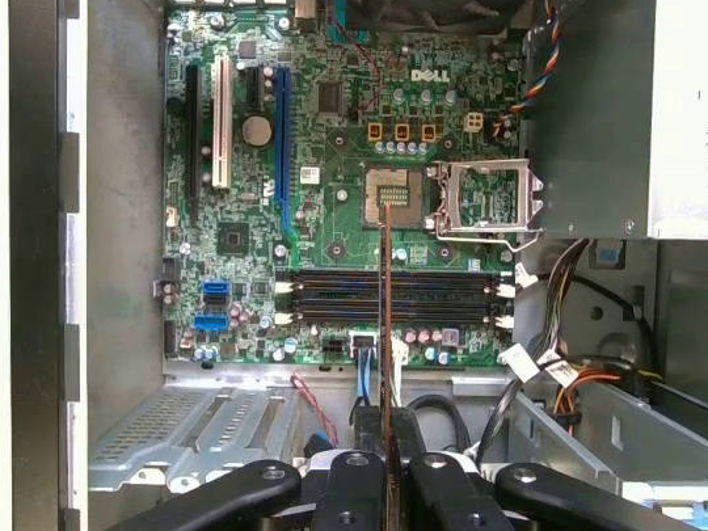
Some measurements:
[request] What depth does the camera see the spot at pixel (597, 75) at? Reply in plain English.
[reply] The distance between the lens and the spot at pixel (597, 75) is 26.6 cm.
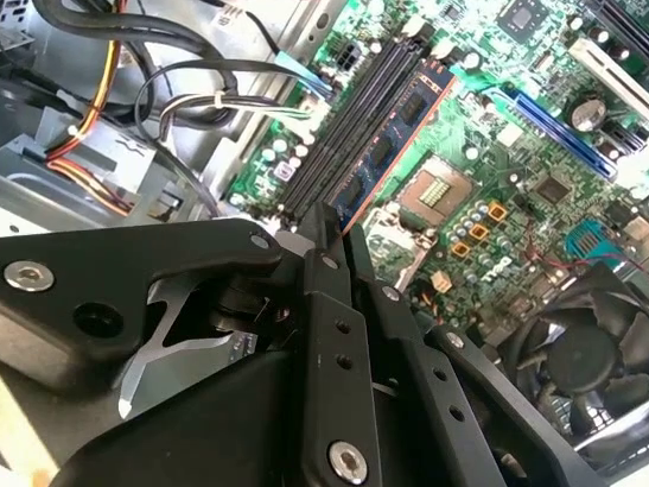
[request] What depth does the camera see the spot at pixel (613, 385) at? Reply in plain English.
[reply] The distance between the lens and the spot at pixel (613, 385) is 25.3 cm.
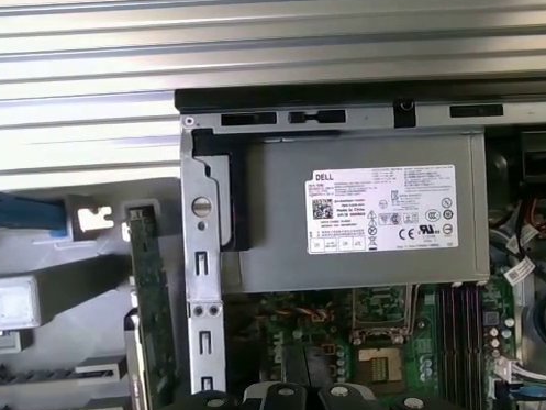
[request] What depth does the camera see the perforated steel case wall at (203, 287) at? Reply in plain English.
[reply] The distance between the lens and the perforated steel case wall at (203, 287) is 20.5 cm.
